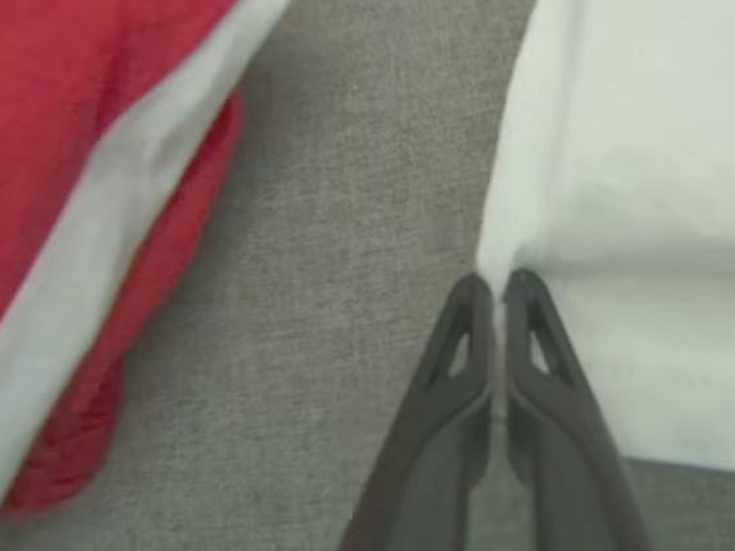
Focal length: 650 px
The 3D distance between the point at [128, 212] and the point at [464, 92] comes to 6.6 centimeters.
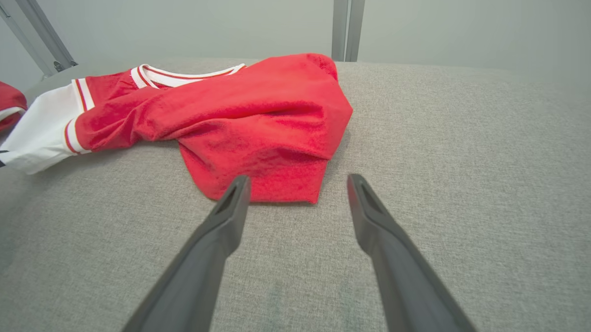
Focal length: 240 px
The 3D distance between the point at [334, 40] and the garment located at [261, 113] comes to 56.2 centimeters.
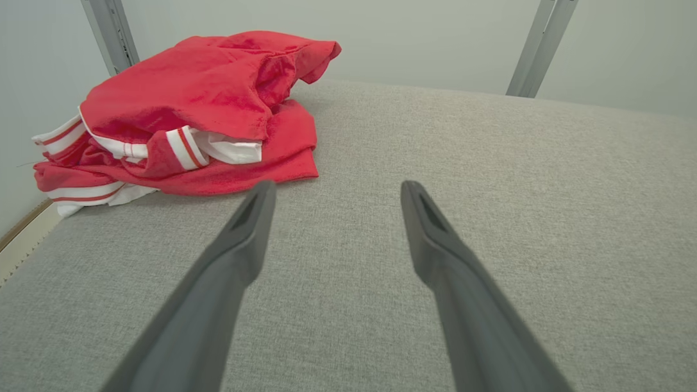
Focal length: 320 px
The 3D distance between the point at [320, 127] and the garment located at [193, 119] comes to 16.3 centimeters.
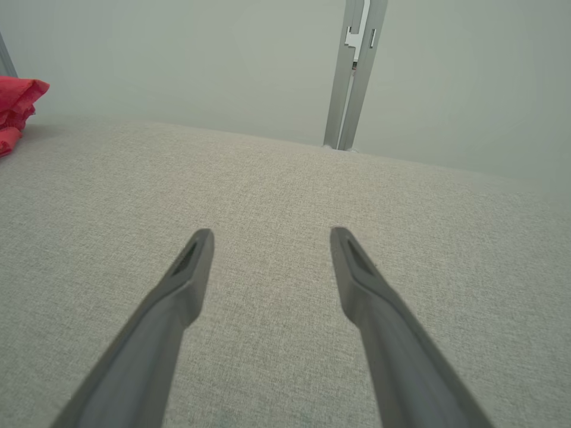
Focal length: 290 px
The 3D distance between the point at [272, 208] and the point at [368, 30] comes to 51.8 centimeters.
